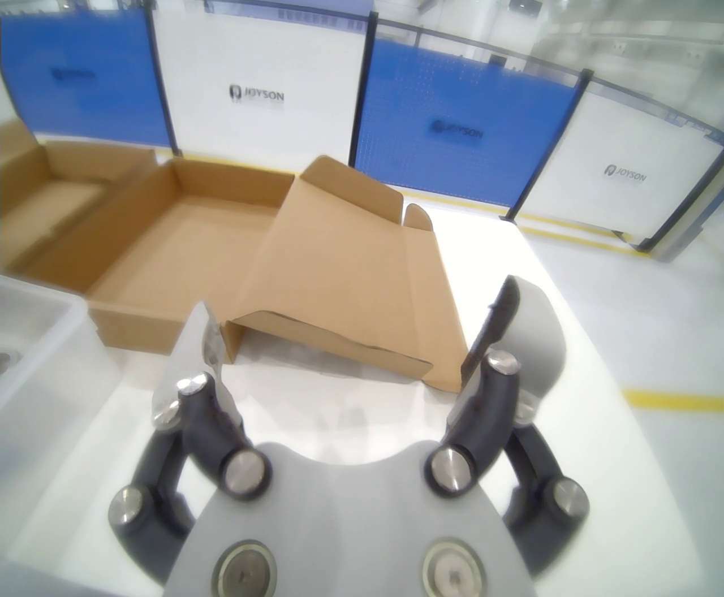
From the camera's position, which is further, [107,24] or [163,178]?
[107,24]

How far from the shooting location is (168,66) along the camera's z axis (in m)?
1.88

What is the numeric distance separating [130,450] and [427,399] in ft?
0.89

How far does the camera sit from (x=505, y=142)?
2081 millimetres

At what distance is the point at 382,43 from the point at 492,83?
0.81 meters

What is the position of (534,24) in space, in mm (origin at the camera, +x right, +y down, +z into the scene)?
(1222, -1739, 1619)

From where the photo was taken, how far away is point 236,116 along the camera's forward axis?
2.10 meters

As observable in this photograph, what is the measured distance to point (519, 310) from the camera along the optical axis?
0.08 meters

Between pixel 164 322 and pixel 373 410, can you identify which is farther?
pixel 373 410

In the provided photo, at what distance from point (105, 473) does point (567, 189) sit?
3.20 metres

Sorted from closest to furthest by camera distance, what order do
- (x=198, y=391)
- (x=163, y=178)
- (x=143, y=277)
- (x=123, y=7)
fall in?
(x=198, y=391) → (x=143, y=277) → (x=163, y=178) → (x=123, y=7)

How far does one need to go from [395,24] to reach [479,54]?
60.0 centimetres

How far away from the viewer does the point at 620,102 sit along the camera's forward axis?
1.84m

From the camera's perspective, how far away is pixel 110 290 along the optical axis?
0.32 metres

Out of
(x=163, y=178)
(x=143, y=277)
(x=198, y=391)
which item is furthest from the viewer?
(x=163, y=178)

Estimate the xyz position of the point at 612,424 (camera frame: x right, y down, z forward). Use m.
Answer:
(0.306, 0.160, 0.291)

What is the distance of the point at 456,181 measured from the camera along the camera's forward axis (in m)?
2.33

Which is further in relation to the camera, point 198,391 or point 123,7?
point 123,7

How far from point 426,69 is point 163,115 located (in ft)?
6.73

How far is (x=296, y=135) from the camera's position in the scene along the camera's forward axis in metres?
2.16

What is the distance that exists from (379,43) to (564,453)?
2.29 m

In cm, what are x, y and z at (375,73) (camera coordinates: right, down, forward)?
(17.4, -148.2, 182.8)

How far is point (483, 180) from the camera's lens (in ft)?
7.58
